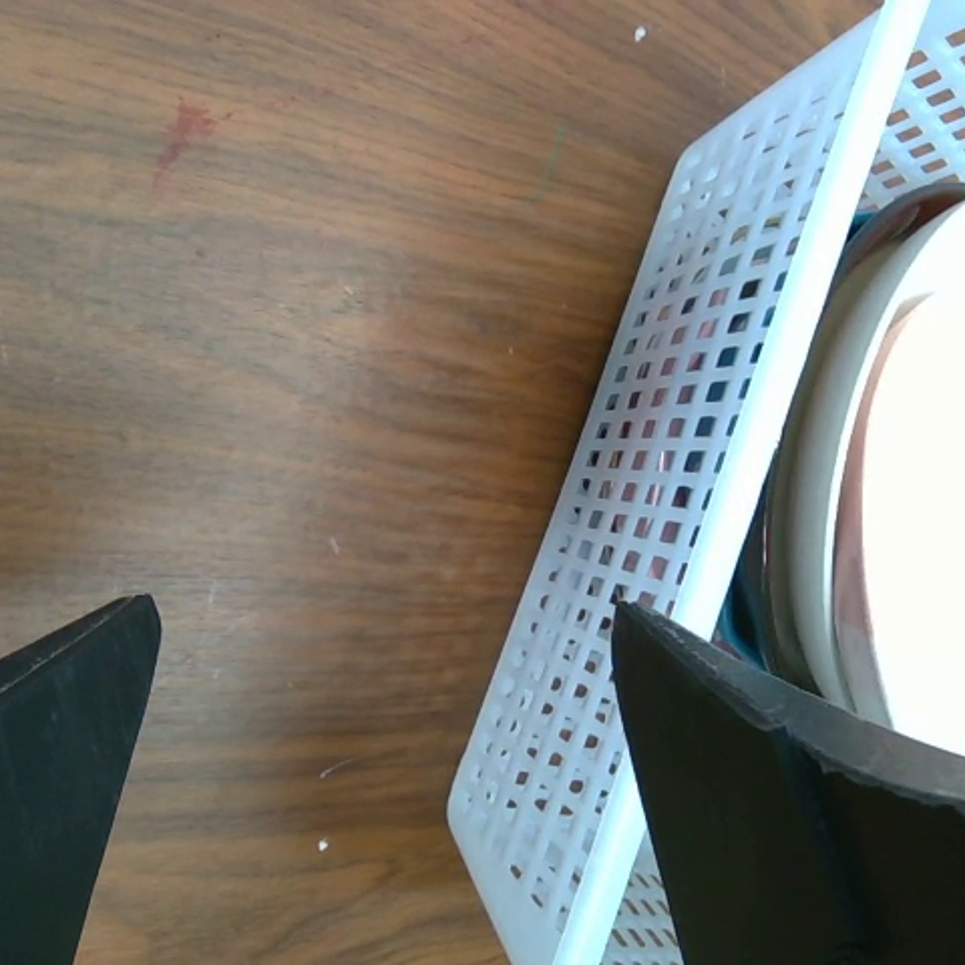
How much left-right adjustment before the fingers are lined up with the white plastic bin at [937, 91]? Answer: 17.9 cm right to line up with the white plastic bin at [937, 91].
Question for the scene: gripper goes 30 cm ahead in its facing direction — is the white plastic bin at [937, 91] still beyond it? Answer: No
